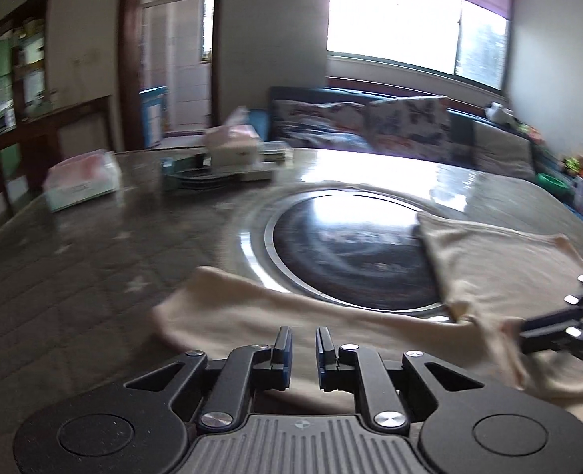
The estimated depth of point 148,119 from the camera is 2.8 m.
The estimated depth of point 221,62 from the camera is 1.9 m.
The estimated depth of point 98,233 from the camera is 0.3 m.
The estimated depth of point 269,117 from the camera is 1.9 m.
The estimated depth of point 175,60 from the camera is 3.6 m.
The estimated depth of point 121,298 from the camera is 0.2 m.
The segment joining point 148,119 and point 98,233 has a length of 3.1 m.
